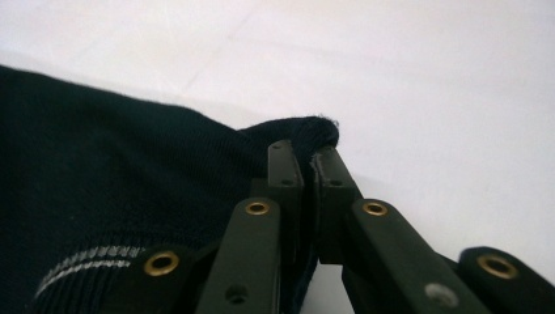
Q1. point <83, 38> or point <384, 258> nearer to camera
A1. point <384, 258>

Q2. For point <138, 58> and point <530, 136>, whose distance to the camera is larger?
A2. point <138, 58>

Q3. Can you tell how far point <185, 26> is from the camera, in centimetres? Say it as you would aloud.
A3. twenty-seven centimetres

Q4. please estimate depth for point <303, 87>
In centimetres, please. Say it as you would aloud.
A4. twenty-one centimetres

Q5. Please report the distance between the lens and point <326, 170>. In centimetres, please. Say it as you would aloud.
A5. nine centimetres

